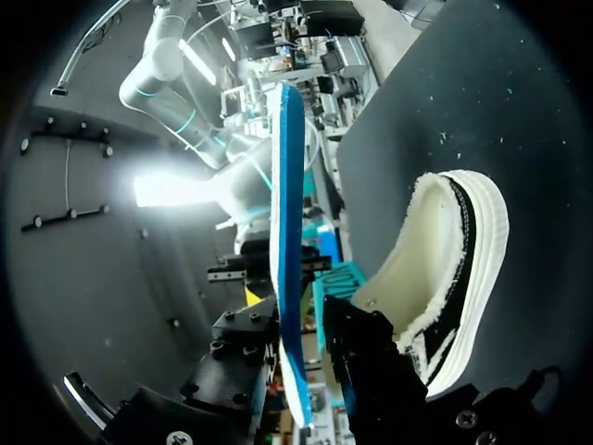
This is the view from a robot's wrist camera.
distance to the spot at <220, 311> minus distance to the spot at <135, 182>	2.31 metres
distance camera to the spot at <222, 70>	3.59 metres
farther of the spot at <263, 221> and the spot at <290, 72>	The spot at <290, 72>
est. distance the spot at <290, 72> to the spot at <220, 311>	4.29 metres
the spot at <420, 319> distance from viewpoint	0.09 metres
